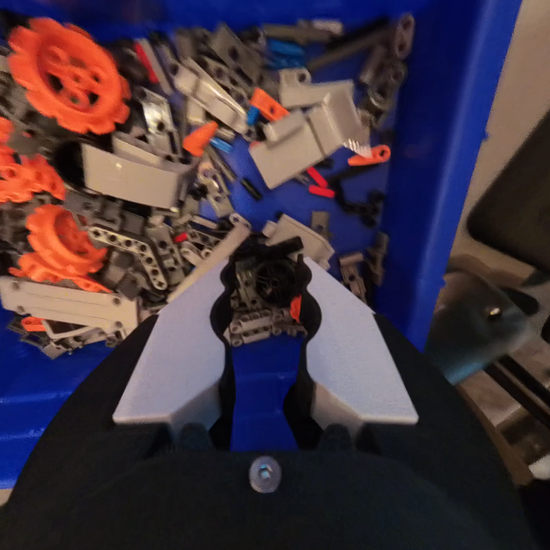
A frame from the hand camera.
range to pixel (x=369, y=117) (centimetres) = 15.1
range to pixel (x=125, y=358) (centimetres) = 7.5
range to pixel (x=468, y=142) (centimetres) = 12.3
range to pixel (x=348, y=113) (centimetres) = 13.8
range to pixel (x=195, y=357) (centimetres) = 7.6
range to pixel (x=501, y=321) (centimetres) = 20.7
